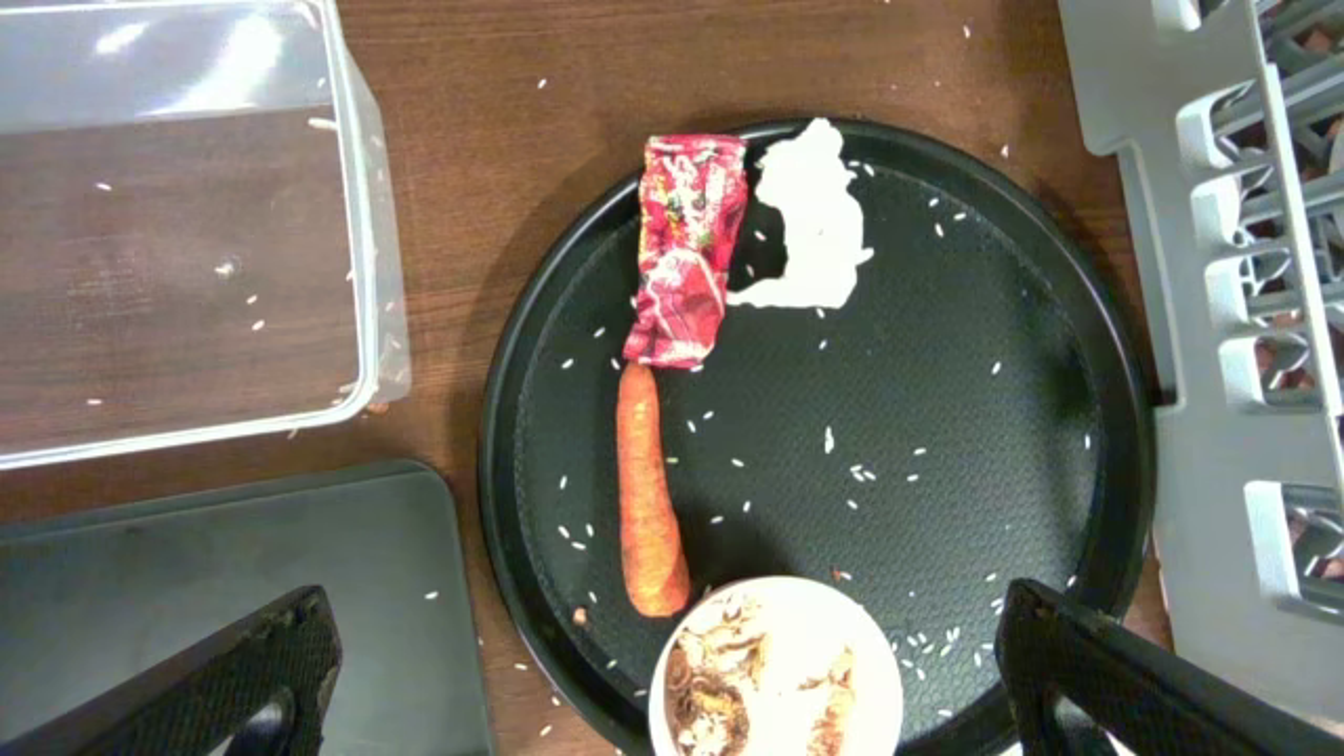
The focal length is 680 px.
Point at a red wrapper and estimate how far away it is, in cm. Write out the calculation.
Location: (694, 185)
Opposite edges: (676, 366), (698, 134)
Size in the image = √((698 − 676)² + (366 − 134)²) = 233 px
Real size ≈ 11.8 cm
Distance = focal length × real size / size in the image = 680 × 11.8 / 233 = 34.4 cm
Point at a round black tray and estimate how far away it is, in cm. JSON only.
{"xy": [973, 368], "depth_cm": 38.4}
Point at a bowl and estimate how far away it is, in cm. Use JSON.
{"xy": [813, 620], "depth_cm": 34.5}
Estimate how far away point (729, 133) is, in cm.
36.3
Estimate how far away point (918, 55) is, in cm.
39.7
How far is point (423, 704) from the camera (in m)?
0.35
